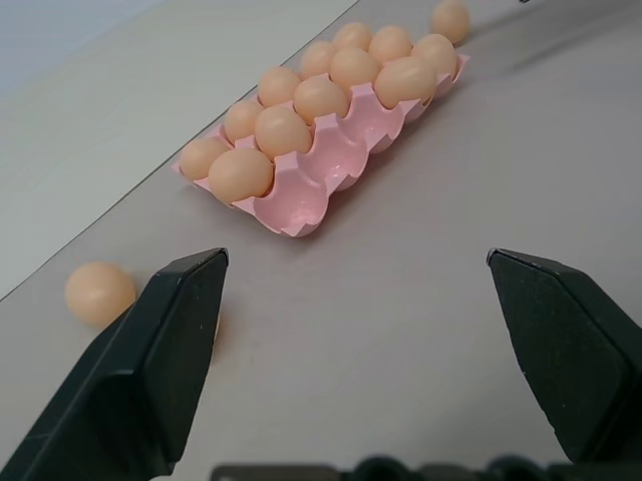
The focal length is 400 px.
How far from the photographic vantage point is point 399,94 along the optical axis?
29.0cm

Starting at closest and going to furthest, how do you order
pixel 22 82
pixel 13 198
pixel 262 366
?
pixel 262 366
pixel 13 198
pixel 22 82

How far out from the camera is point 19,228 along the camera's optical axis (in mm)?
354

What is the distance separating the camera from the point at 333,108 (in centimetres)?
30.0

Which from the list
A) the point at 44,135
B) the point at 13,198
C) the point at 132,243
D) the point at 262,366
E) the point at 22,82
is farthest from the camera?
the point at 22,82

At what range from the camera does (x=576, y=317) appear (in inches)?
2.75

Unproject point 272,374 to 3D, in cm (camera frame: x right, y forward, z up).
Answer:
(-2.6, 20.8, -7.0)

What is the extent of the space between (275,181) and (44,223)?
0.230m

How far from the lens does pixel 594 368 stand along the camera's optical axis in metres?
0.066

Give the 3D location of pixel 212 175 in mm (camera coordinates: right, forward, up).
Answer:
(-75, 269, 45)

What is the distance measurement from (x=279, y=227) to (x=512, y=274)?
0.189 metres

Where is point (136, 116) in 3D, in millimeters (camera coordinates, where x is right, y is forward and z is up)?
(-208, 441, 141)

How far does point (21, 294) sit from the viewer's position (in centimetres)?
29.9

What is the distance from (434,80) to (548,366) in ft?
0.851

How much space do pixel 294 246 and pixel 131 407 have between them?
208 millimetres

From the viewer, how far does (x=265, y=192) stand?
0.908ft

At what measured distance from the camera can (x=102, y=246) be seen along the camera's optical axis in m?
0.314

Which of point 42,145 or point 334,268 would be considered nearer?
point 334,268

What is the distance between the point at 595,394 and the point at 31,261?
1.256 ft

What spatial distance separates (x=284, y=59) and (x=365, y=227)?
0.925 feet

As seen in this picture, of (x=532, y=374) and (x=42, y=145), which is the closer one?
(x=532, y=374)

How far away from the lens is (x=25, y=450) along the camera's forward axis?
53 millimetres
